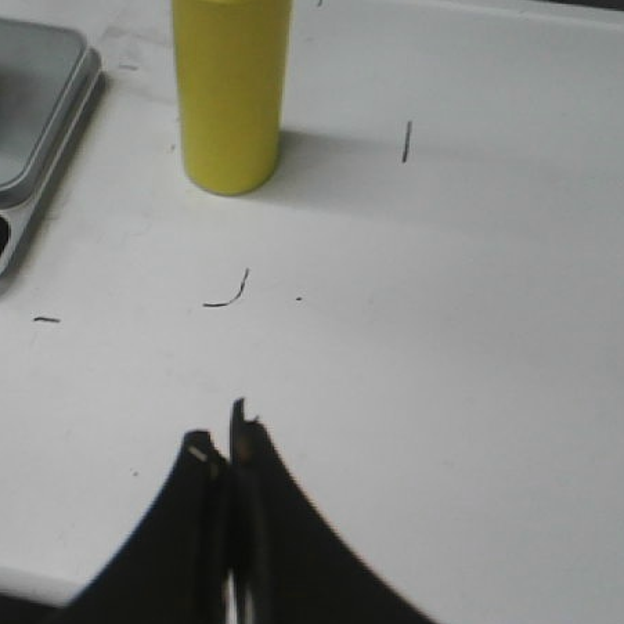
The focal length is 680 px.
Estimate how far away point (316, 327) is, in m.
0.398
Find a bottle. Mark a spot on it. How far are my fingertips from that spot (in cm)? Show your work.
Where the fingertips would meet: pixel (231, 480), depth ~ 11.7 cm
Bottle: pixel (228, 20), depth ~ 33.1 cm
Ahead = object depth - fingertip depth = 33.1 - 11.7 = 21.4 cm
Right of the fingertips ~ 0.4 cm
Down from the fingertips ~ -16.4 cm
Total distance = sqrt(ahead**2 + right**2 + down**2) = sqrt(21.4**2 + 0.4**2 + (-16.4)**2) = 27.0 cm
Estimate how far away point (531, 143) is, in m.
0.469
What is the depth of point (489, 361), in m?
0.384
